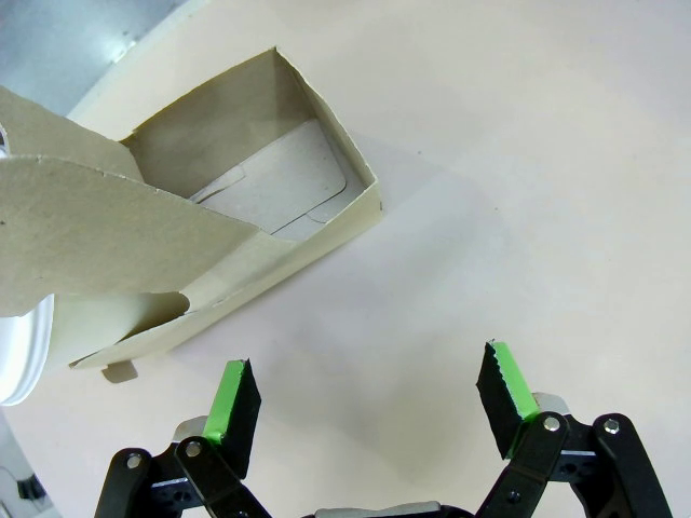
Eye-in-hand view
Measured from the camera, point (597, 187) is 22 centimeters away.
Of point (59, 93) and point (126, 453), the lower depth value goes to point (126, 453).
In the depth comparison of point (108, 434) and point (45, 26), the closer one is point (108, 434).
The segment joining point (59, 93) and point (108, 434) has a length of 191 centimeters.
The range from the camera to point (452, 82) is 24 centimeters.
